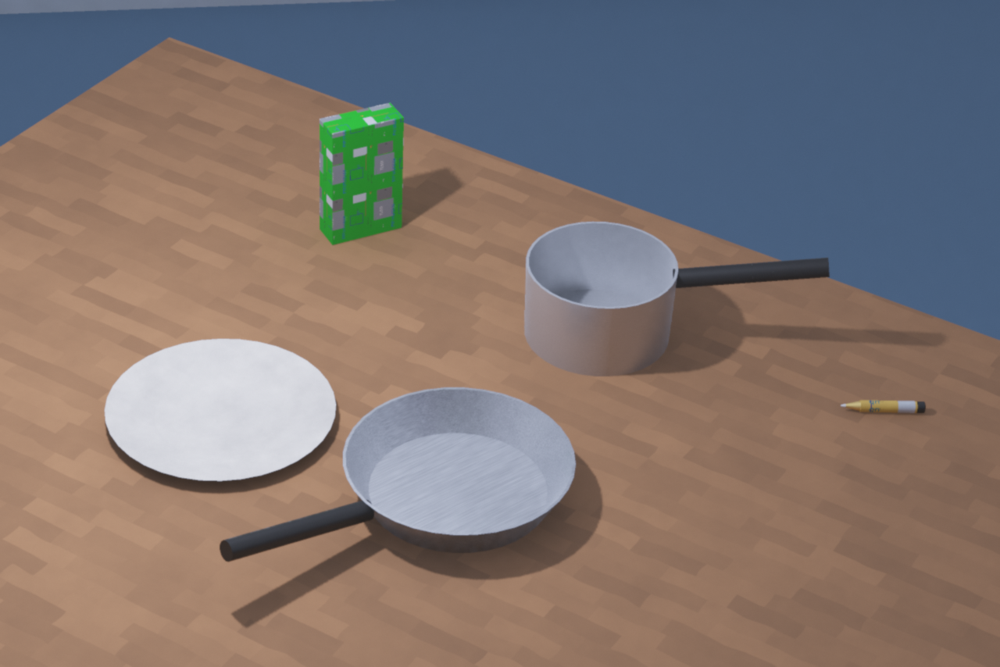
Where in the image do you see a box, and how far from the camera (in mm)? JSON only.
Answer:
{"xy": [361, 173], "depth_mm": 2864}

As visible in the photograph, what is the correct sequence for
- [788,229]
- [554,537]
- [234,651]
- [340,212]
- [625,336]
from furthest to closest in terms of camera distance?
[788,229] > [340,212] > [625,336] > [554,537] > [234,651]

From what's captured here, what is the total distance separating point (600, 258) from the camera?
282.2 cm

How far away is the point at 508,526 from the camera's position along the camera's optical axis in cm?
250.1

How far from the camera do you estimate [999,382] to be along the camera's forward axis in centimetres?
274.0

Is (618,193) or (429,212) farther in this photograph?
(618,193)

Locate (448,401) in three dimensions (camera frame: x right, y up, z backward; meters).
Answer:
(-0.056, -0.072, -2.616)

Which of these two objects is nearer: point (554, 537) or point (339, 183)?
point (554, 537)

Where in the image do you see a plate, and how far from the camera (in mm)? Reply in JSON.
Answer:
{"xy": [220, 409], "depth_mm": 2636}

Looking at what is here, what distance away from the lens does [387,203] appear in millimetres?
2907

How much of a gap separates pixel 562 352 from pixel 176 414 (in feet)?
1.408

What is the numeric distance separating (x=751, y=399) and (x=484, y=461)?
1.049 feet

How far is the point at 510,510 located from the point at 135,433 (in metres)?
0.408

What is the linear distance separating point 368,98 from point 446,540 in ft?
7.600

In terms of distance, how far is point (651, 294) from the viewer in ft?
9.227

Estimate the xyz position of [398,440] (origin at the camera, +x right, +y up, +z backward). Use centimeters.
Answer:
(-10.8, -11.3, -259.7)

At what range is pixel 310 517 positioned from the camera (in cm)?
241.8

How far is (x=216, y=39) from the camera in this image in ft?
15.794

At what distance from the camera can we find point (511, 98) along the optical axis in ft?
15.345
